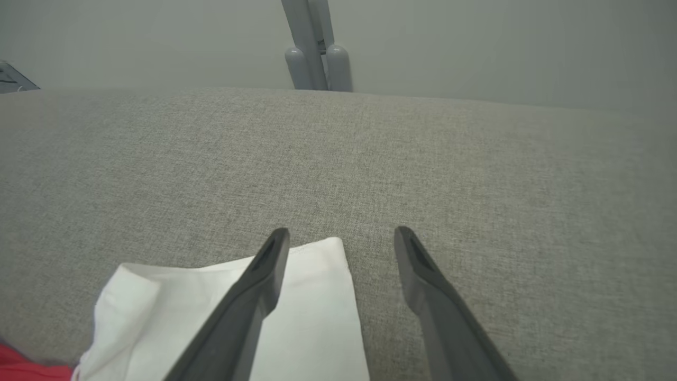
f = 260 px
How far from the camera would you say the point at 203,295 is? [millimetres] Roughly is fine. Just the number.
124
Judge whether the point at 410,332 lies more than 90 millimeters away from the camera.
yes
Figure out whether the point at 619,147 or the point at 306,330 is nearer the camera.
point at 306,330
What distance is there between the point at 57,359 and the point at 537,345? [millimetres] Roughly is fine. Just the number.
237
